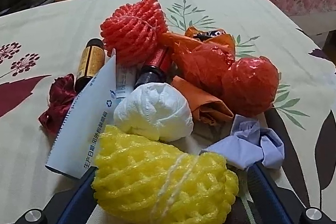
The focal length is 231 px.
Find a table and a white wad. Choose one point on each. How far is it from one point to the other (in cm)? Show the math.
Table: at (15, 157), depth ≈ 14.4 cm
White wad: at (153, 116), depth ≈ 12.4 cm
Difference across the image ≈ 11.4 cm
Depth difference = 14.4 - 12.4 = 2.0 cm
Distance = √(difference across the image² + depth difference²) = √(11.4² + 2.0²) = 11.6 cm
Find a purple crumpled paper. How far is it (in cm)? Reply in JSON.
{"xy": [251, 146], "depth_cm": 13.8}
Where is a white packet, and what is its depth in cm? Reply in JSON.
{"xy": [93, 127], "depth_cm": 13.3}
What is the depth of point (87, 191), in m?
0.093
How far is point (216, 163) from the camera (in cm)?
9.9
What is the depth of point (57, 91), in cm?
16.9
